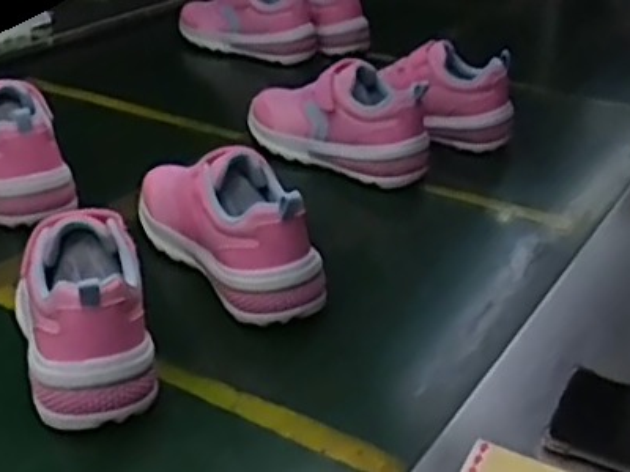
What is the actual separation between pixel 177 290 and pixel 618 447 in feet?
1.220

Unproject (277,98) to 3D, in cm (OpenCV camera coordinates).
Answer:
(-3.7, -13.8, 88.5)

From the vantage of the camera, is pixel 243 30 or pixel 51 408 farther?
pixel 243 30

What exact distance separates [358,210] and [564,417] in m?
0.395

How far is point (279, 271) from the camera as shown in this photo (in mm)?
622

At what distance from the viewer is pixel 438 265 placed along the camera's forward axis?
0.834 m

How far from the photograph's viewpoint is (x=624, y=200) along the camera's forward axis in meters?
0.794

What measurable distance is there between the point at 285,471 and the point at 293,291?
15.2cm

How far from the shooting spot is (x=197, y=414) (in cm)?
55.4

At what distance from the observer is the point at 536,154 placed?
1349 mm

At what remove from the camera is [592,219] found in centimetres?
79.1

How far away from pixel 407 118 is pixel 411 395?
282 millimetres

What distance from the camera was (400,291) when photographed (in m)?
0.865

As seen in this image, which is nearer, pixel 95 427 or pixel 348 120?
pixel 95 427

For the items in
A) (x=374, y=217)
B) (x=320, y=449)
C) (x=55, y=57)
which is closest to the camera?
(x=320, y=449)

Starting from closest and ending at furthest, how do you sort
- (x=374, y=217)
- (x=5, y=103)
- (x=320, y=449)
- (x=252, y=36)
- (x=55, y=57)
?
(x=320, y=449), (x=5, y=103), (x=374, y=217), (x=252, y=36), (x=55, y=57)

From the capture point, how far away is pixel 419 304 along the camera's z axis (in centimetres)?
85.9

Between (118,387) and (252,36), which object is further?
(252,36)

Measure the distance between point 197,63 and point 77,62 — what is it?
20.5 centimetres

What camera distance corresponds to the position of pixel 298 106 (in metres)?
0.868

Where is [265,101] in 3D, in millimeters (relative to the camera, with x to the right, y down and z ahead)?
(-50, -137, 896)

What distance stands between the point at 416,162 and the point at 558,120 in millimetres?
540

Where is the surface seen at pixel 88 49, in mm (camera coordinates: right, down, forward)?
(-334, -276, 1301)
